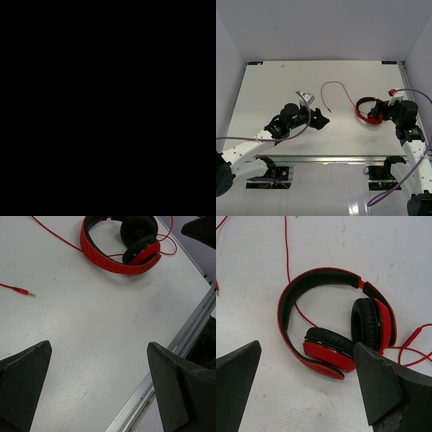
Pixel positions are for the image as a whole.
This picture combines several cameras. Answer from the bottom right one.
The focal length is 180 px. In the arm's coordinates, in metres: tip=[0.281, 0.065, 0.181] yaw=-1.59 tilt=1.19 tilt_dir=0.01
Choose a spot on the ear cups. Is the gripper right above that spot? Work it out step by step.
Ear cups: at (327, 351)
Going straight down, the gripper lands at: (315, 359)
Offset right in the picture ≈ 0.017 m
Offset up in the picture ≈ 0.007 m
Picture right, in the arm's axes = (cos(yaw), sin(yaw)) = (cos(-1.59), sin(-1.59)) = (-0.019, -1.000)
Picture up, in the arm's axes = (-sin(yaw), cos(yaw)) = (1.000, -0.019)
Move = offset right × picture right + offset up × picture up = 0.017 × (-0.019, -1.000) + 0.007 × (1.000, -0.019) = (0.007, -0.017) m
Target = tip + move = (0.281, 0.065) + (0.007, -0.017) = (0.288, 0.048) m
Length of the move = √(0.007² + (-0.017)²) = 0.018 m
Lined up (within 0.02 m)? 0.018 < 0.02, so yes
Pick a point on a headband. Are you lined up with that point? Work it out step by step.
Headband: at (318, 274)
Going straight down, the gripper lands at: (315, 359)
Offset right in the picture ≈ 0.003 m
Offset up in the picture ≈ 0.153 m
Picture right, in the arm's axes = (cos(yaw), sin(yaw)) = (cos(-1.59), sin(-1.59)) = (-0.019, -1.000)
Picture up, in the arm's axes = (-sin(yaw), cos(yaw)) = (1.000, -0.019)
Move = offset right × picture right + offset up × picture up = 0.003 × (-0.019, -1.000) + 0.153 × (1.000, -0.019) = (0.153, -0.006) m
Target = tip + move = (0.281, 0.065) + (0.153, -0.006) = (0.434, 0.059) m
Length of the move = √(0.153² + (-0.006)²) = 0.153 m
Lined up (within 0.02 m)? 0.153 ≥ 0.02, so no
